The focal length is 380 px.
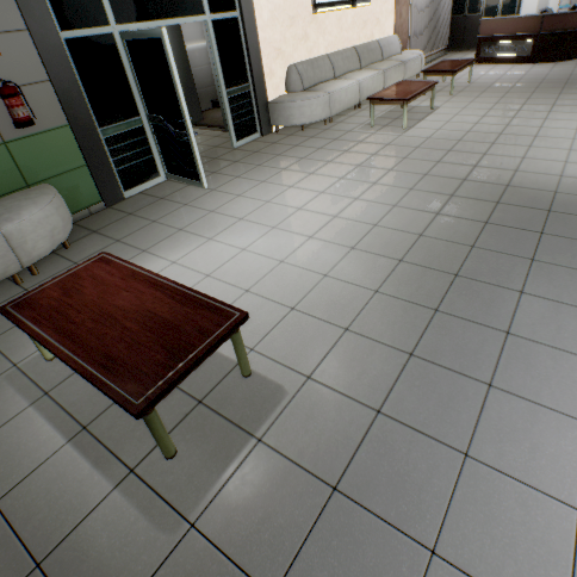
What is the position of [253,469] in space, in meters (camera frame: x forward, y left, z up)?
(2.15, 0.18, -0.95)

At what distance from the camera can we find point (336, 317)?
2967 mm

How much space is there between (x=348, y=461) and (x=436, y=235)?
2436 mm

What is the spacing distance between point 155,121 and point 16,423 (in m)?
4.19

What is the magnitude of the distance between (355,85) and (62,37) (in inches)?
212

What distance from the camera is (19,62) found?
13.3 feet

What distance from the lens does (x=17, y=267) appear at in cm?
388

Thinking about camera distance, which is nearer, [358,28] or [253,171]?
[253,171]

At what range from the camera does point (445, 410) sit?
7.33 feet

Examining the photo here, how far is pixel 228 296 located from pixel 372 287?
124 cm

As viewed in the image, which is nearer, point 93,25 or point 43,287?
point 43,287

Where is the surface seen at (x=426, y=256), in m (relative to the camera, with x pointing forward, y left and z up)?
(3.42, -1.27, 0.30)

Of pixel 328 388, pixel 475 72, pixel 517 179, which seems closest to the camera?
pixel 328 388

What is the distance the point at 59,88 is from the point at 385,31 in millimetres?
8805

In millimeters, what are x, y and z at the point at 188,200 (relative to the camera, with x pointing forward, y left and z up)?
(5135, 1327, 1203)

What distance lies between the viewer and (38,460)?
7.86 ft

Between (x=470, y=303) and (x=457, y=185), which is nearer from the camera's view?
(x=470, y=303)

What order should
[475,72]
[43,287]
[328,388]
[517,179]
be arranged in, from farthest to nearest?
[475,72]
[517,179]
[43,287]
[328,388]

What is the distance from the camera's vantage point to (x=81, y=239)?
15.2ft

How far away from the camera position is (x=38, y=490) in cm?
225

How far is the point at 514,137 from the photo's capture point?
5531 millimetres

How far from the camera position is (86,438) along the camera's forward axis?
8.09 feet

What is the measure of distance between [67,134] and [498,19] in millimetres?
11473
